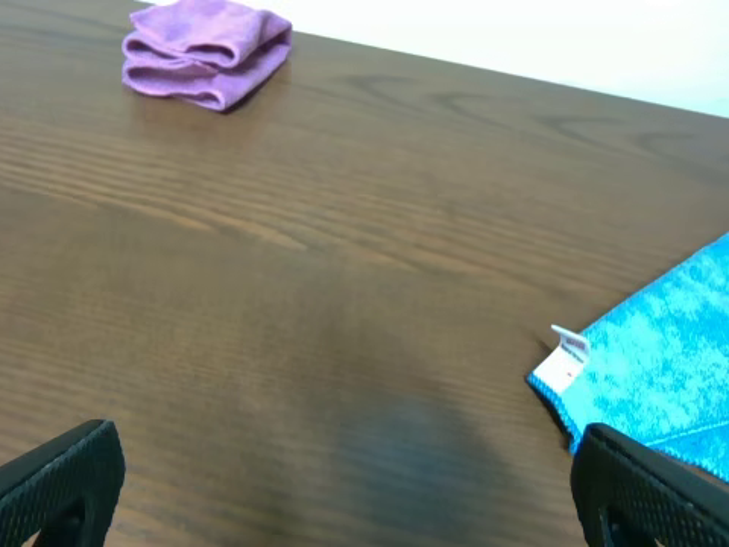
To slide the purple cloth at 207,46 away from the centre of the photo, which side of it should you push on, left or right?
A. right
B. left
A
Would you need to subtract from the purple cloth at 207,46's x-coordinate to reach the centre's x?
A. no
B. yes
A
